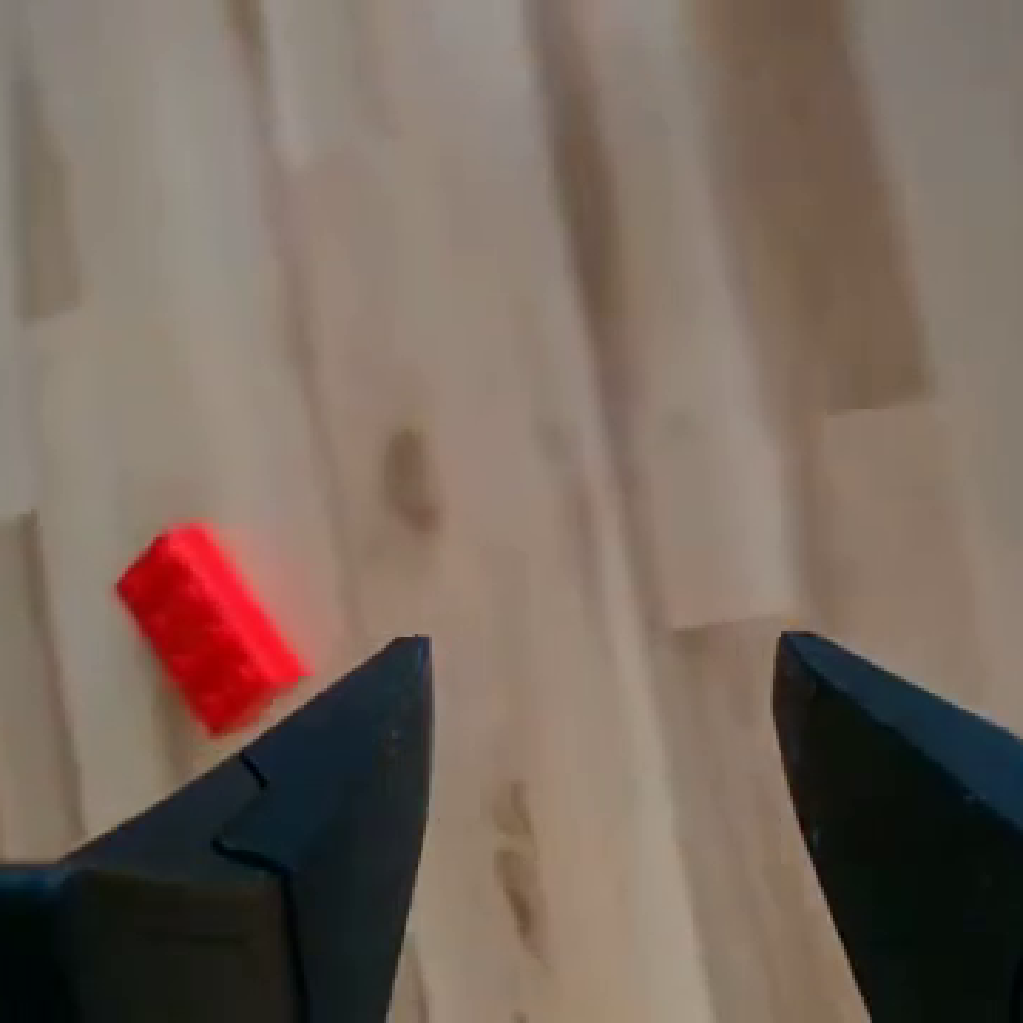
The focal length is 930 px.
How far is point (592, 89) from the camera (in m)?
0.27
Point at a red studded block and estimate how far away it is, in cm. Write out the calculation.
Location: (234, 666)
Edge pixels: (150, 549), (263, 709)
Span in pixels = √((263 − 150)² + (709 − 549)²) = 196 px
True span ≈ 6.5 cm
Depth = focal length × true span ÷ span in pixels = 930 × 6.5 ÷ 196 = 30.8 cm
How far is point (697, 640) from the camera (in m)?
0.26
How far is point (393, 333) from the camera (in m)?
0.29
